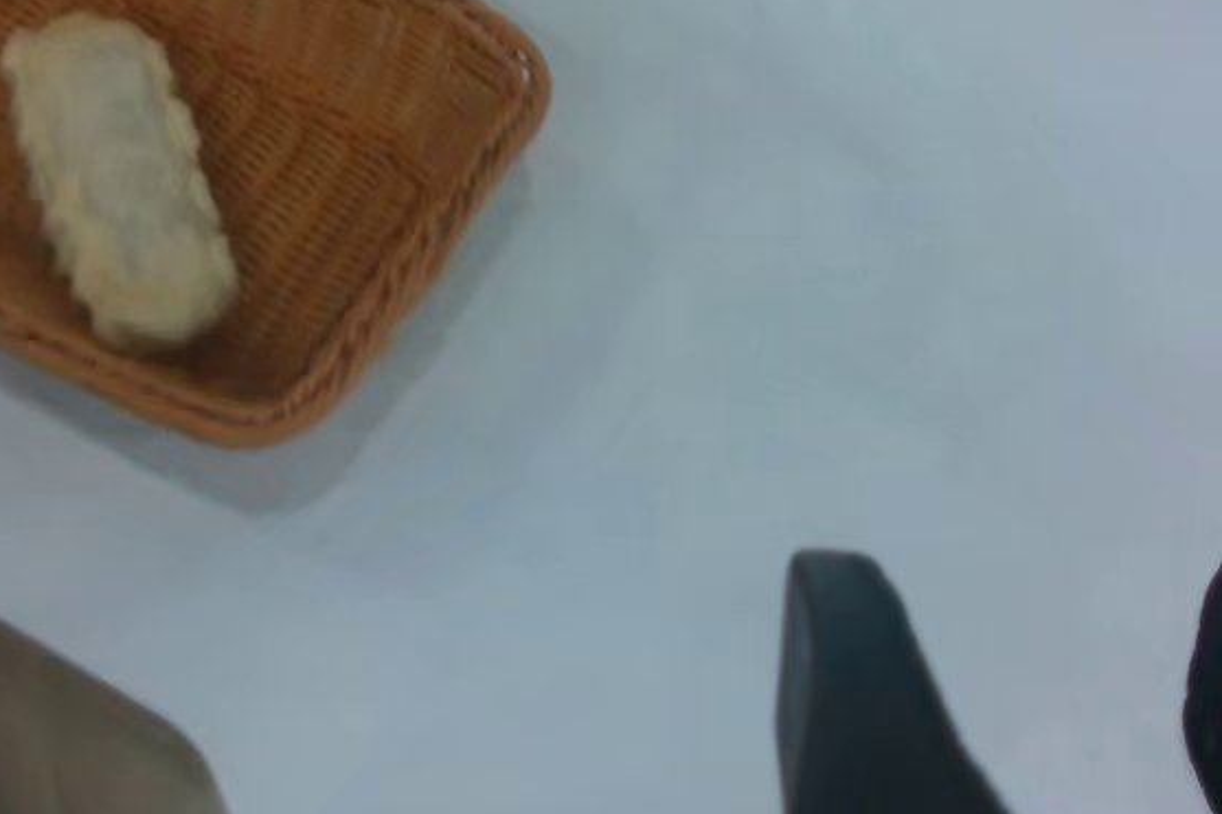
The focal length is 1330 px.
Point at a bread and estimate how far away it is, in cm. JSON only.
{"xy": [115, 187], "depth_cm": 49.7}
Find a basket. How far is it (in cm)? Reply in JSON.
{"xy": [453, 150], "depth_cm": 53.1}
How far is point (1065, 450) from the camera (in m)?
0.566
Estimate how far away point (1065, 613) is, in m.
0.542
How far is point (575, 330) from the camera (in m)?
0.559
